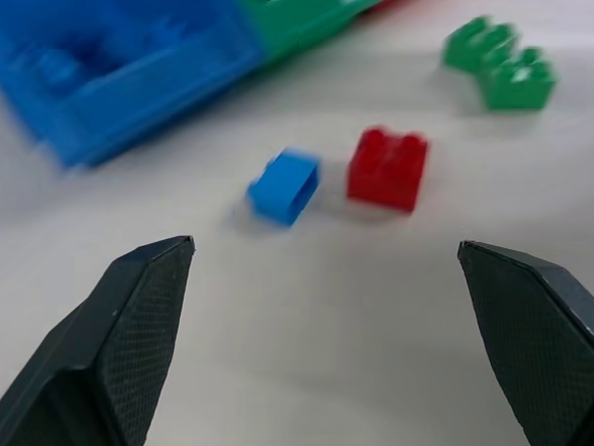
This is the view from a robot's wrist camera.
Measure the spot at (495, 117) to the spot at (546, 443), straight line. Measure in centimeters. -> 19.6 centimeters.
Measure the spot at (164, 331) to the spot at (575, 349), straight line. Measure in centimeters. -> 7.3 centimeters.
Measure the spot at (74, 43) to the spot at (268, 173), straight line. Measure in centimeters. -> 19.4 centimeters.
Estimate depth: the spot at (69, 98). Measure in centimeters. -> 18.0 centimeters.
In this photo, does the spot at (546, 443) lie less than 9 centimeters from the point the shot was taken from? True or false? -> True.
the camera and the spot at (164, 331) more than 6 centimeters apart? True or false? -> True.
